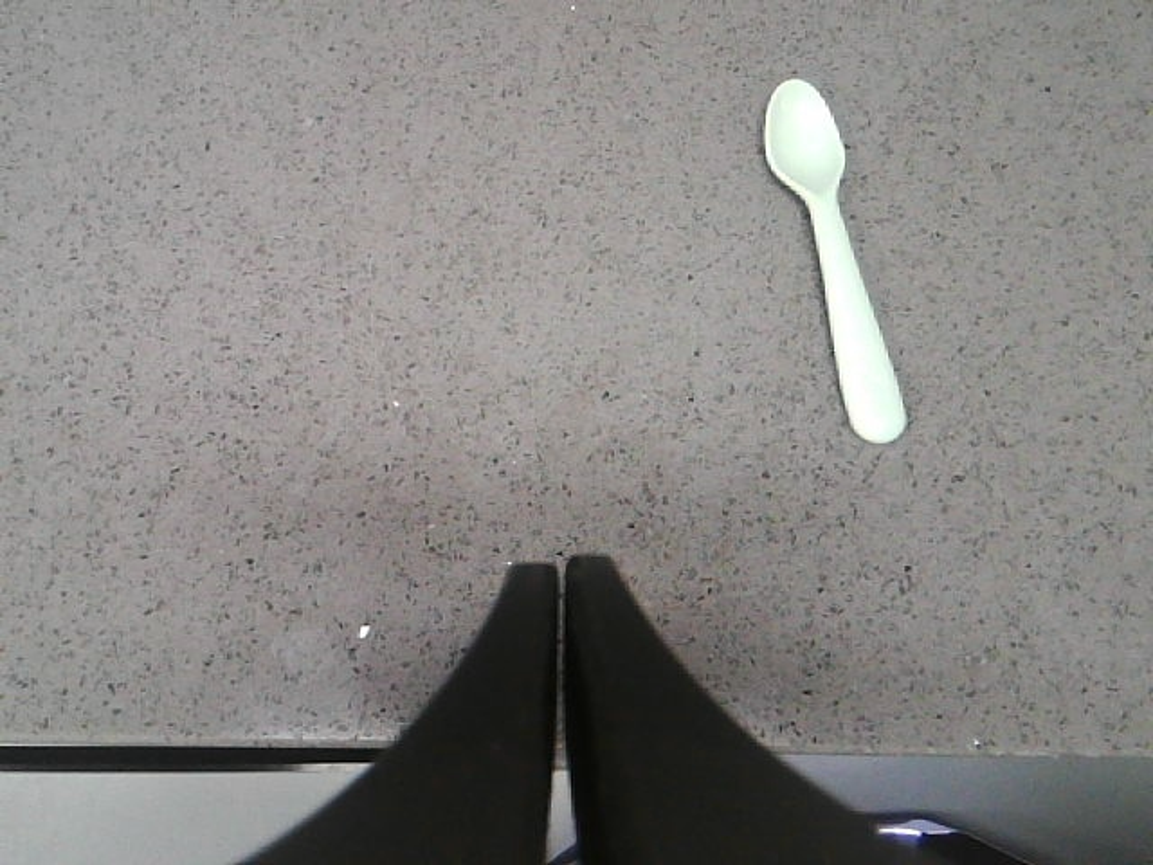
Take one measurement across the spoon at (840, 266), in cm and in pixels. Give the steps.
True size ≈ 15.6 cm
Opposite edges: (783, 84), (895, 438)
Size in the image = √((895 - 783)² + (438 - 84)²) = 371 px
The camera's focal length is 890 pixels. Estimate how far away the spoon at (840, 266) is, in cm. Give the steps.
Distance from the camera = focal length × true size / size in the image = 890 × 15.6 / 371 = 37.4 cm
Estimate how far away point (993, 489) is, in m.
0.340
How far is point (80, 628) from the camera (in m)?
0.314
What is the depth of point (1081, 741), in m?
0.313
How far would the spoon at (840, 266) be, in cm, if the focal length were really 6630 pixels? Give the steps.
Distance from the camera = focal length × true size / size in the image = 6630 × 15.6 / 371 = 278.8 cm
